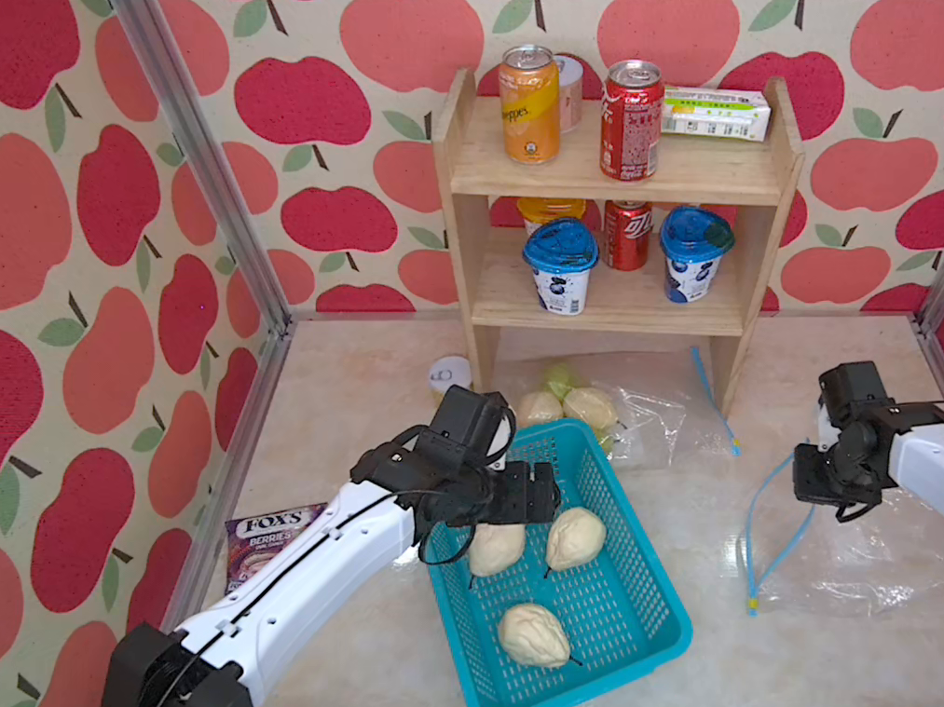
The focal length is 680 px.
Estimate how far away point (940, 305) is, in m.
1.229
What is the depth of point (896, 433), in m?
0.639
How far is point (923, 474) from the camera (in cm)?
61.1
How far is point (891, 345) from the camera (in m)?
1.208
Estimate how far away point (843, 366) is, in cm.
75.4
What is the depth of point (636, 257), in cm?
97.9
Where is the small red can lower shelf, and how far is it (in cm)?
(625, 226), 92.1 cm
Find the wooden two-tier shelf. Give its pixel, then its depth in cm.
(630, 305), 95.5 cm
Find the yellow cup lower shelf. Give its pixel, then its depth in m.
(534, 212), 0.932 m
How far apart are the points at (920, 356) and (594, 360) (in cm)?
56.6
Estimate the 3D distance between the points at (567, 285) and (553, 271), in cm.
3.5
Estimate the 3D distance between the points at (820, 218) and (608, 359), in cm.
41.8
